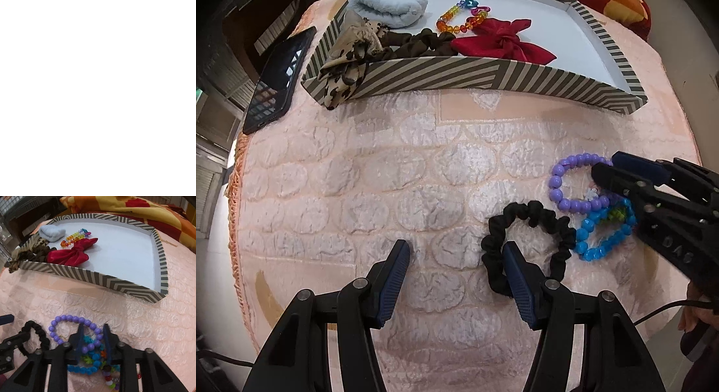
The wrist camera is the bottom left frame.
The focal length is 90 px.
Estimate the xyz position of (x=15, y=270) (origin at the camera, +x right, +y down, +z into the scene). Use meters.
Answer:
(-0.179, -0.059, 0.141)

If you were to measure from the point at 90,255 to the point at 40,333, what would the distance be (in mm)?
163

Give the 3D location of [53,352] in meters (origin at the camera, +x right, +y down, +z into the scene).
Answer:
(-0.039, 0.051, 0.063)

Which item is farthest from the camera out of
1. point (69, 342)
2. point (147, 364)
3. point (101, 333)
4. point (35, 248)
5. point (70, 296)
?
point (35, 248)

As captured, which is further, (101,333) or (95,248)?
(95,248)

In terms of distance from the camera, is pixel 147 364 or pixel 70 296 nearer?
pixel 147 364

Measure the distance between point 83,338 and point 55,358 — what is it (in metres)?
0.043

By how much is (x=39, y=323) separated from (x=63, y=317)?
4.6 centimetres

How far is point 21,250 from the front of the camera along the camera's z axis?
0.425 ft

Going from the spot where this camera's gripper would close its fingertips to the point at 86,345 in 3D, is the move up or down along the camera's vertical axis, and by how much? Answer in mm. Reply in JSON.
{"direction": "down", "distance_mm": 18}

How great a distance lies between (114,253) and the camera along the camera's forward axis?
172mm

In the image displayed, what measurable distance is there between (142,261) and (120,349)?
0.542ft

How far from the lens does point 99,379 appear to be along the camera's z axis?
0.293 feet

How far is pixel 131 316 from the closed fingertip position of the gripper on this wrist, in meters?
0.059

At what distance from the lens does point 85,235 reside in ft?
0.640

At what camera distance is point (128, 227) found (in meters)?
0.218

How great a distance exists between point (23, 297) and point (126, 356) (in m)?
0.198

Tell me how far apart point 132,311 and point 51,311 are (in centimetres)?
12.3

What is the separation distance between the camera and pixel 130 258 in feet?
0.547

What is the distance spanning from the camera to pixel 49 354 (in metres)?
0.061

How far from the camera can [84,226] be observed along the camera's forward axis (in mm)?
224

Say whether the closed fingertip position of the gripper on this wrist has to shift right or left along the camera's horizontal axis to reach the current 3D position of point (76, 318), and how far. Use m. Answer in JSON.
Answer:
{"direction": "left", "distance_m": 0.022}

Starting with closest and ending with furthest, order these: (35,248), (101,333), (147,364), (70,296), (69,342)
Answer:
(147,364)
(69,342)
(101,333)
(70,296)
(35,248)

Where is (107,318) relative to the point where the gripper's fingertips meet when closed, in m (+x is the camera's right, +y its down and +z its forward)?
(0.020, -0.014, 0.001)

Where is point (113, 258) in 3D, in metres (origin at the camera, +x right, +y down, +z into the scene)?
(0.030, -0.069, 0.167)

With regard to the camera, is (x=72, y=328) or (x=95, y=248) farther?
(x=95, y=248)

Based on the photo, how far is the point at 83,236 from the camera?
183mm
